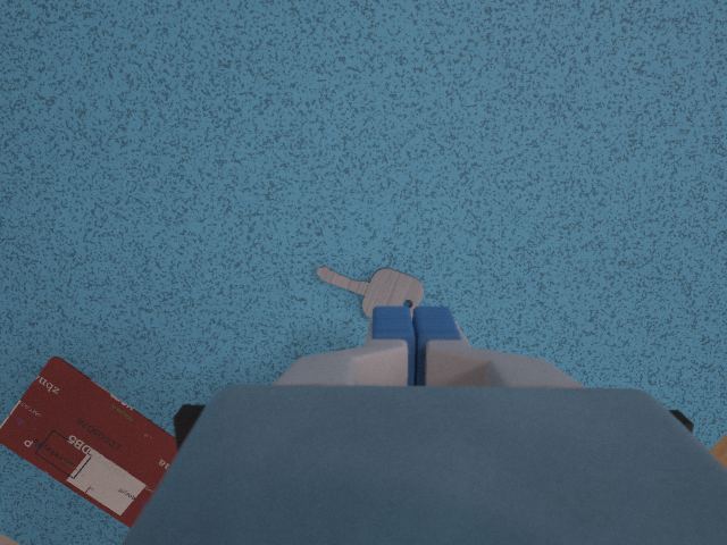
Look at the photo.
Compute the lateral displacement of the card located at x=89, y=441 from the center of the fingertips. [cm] Left: 14.1 cm
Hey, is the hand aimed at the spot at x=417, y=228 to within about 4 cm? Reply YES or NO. YES
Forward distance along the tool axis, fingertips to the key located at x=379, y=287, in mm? About 62 mm
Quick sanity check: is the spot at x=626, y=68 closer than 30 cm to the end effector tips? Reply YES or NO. YES
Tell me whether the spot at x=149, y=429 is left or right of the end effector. Left
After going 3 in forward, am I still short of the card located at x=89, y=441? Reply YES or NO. NO
